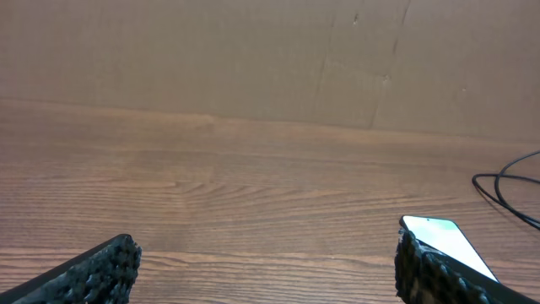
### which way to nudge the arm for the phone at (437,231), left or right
right

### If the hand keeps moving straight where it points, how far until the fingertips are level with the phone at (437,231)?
roughly 20.3 centimeters

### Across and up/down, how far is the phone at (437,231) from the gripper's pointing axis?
21.8 centimeters to the right, then 17.7 centimeters down

